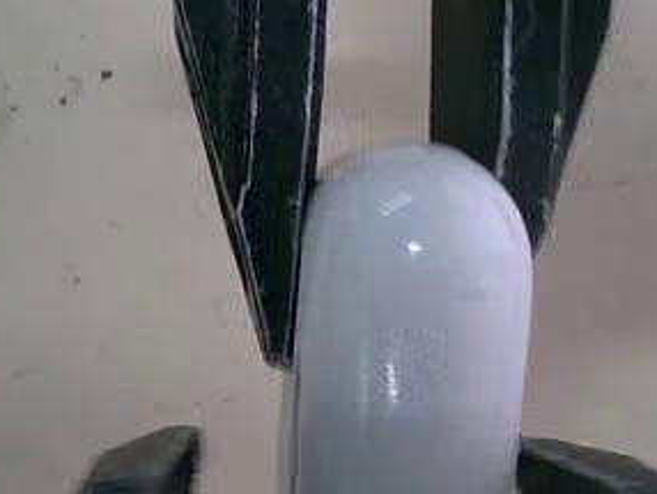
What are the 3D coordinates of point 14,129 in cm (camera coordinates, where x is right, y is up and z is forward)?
(-5.7, 2.1, 16.5)

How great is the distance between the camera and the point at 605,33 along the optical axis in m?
0.102

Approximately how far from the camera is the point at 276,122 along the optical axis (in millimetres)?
95

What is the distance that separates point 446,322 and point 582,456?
0.018 metres

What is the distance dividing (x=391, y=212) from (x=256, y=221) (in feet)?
0.051

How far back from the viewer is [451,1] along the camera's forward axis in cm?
11.7

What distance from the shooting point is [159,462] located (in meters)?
0.081

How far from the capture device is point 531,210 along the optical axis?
9.7cm

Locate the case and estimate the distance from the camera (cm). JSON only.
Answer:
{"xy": [407, 389], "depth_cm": 8.1}

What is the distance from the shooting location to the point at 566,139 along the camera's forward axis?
0.099 metres

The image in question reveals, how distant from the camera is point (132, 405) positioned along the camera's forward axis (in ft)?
0.471

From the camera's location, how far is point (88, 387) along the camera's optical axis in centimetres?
14.5

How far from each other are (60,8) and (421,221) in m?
0.117

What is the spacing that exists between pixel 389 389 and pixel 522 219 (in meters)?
0.027

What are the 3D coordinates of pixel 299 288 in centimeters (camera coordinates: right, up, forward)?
(-0.3, -0.4, 8.9)
